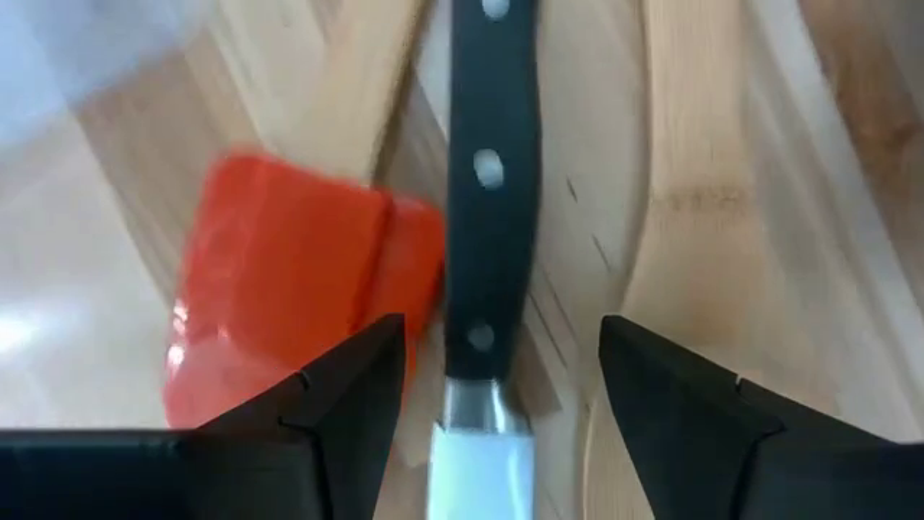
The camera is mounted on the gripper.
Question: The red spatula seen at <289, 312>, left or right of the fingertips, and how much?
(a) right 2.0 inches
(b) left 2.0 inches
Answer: b

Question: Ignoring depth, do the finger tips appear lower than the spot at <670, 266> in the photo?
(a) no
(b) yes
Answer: b

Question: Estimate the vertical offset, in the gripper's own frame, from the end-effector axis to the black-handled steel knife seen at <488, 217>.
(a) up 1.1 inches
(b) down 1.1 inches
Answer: a

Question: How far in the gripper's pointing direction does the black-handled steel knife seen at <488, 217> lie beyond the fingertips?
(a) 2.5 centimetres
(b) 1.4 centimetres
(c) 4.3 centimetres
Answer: b

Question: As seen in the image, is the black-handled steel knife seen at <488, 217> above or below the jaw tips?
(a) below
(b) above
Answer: b

